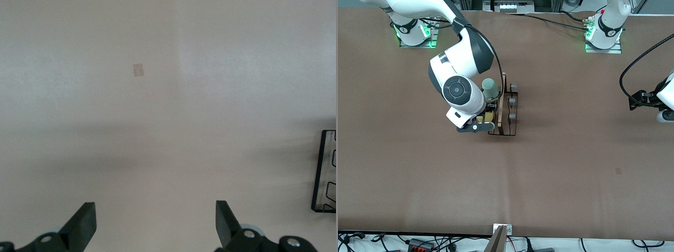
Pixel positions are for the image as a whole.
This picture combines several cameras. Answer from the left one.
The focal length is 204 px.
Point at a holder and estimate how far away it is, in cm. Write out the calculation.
Position in the image: (326, 173)
Endpoints: (323, 130), (323, 212)
Size in pixels = 212 − 130 = 82 px
Physical size ≈ 22.6 cm
Depth = focal length × physical size / size in pixels = 204 × 22.6 / 82 = 56.2 cm
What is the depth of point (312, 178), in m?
0.544
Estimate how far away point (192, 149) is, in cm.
53.5
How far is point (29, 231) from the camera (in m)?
0.579
